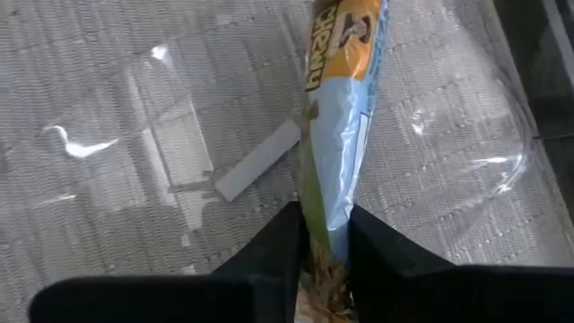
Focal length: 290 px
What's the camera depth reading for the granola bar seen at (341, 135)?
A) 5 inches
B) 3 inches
B

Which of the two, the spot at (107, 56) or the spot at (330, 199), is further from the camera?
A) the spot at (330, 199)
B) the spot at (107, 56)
B

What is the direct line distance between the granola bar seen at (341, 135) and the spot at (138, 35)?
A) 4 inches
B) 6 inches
A

